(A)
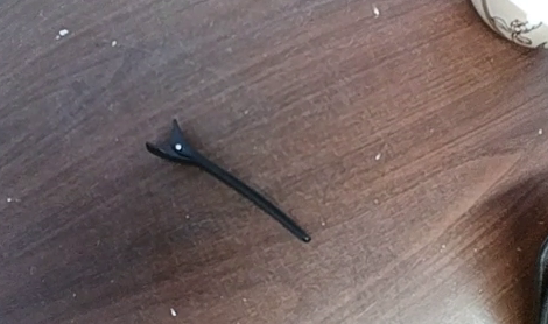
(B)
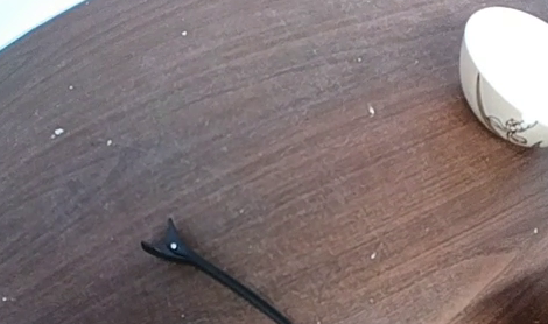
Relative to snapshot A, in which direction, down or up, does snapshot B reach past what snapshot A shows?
up
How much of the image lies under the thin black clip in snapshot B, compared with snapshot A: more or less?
less
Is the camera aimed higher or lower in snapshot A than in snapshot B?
lower
